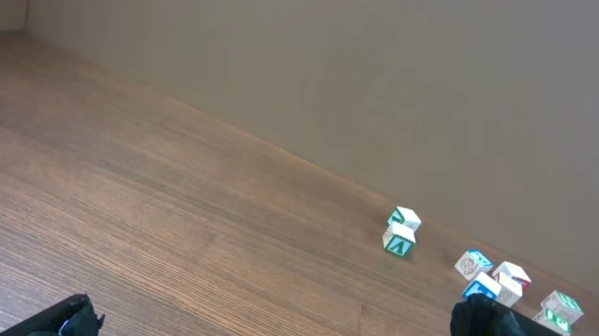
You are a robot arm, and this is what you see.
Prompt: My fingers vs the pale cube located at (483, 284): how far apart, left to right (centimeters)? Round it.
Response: right by 25 centimeters

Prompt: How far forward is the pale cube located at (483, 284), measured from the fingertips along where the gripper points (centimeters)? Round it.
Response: 29 centimeters

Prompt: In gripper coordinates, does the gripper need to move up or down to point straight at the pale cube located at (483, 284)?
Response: down

